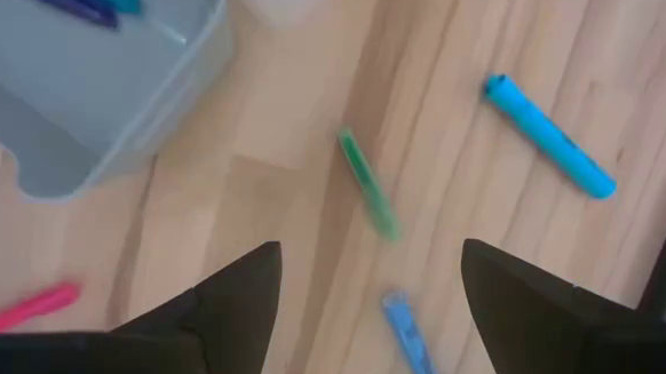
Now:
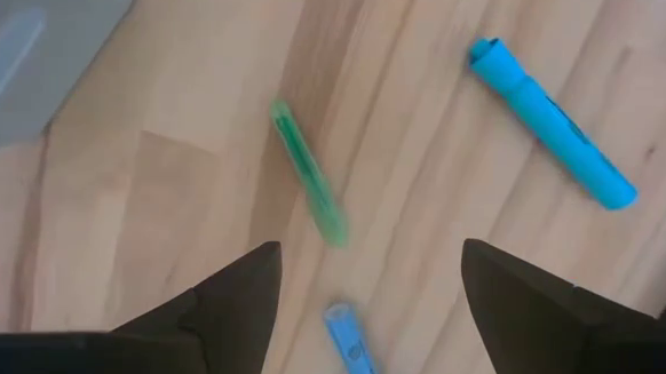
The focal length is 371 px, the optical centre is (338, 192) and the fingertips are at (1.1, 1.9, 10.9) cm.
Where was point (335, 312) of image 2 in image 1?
[392, 299]
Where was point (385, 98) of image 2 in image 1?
[423, 122]
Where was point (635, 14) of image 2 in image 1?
[596, 56]
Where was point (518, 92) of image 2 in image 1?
[522, 114]
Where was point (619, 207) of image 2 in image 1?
[603, 196]
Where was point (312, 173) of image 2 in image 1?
[370, 182]
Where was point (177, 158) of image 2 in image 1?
[261, 176]
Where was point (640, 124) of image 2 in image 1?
[610, 133]
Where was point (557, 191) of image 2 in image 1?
[556, 188]
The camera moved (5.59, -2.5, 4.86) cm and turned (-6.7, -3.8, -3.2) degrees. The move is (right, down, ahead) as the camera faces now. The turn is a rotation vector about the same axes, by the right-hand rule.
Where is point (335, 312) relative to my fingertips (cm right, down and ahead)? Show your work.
Match in image 1: (392, 299)
Lens distortion: small
With the camera's turn undone = (392, 299) rotated by (6.7, 3.8, 3.2) degrees = (411, 258)
Shift in x = 411 − 335 = 76 px
Pixels from centre = 411 − 338 = 73 px
Depth = (focal length × move right − pixels from centre × move ahead) / shift = (371 × 5.59 − 73 × 4.86) / 76 = (2073.89 − 354.78) / 76 = 1719.11 / 76 = 22.6 cm
Right of the camera = (x − centre x) × depth / focal length = (335 − 338) × 22.6 / 371 = -0.2 cm
Down from the camera = (y − centre y) × depth / focal length = (312 − 192) × 22.6 / 371 = 7.3 cm
Offset = (right, down, depth) − fingertips = (-0.2, 7.3, 22.6) − (1.1, 1.9, 10.9) = (-1.3, 5.4, 11.7) cm
If I closed now, would that point be between the fingertips? no
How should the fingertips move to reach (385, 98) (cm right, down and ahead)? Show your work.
Match in image 1: (423, 122)
Lens distortion: small
With the camera's turn undone = (423, 122) rotated by (6.7, 3.8, 3.2) degrees = (458, 80)
Shift in x = 458 − 385 = 73 px
Pixels from centre = 458 − 338 = 120 px
Depth = (focal length × move right − pixels from centre × move ahead) / shift = (371 × 5.59 − 120 × 4.86) / 73 = (2073.89 − 583.2) / 73 = 1490.69 / 73 = 20.4 cm
Right of the camera = (x − centre x) × depth / focal length = (385 − 338) × 20.4 / 371 = 2.6 cm
Down from the camera = (y − centre y) × depth / focal length = (98 − 192) × 20.4 / 371 = -5.2 cm
Offset = (right, down, depth) − fingertips = (2.6, -5.2, 20.4) − (1.1, 1.9, 10.9) = (1.5, -7.1, 9.5) cm
If I closed now, would that point be between the fingertips? no
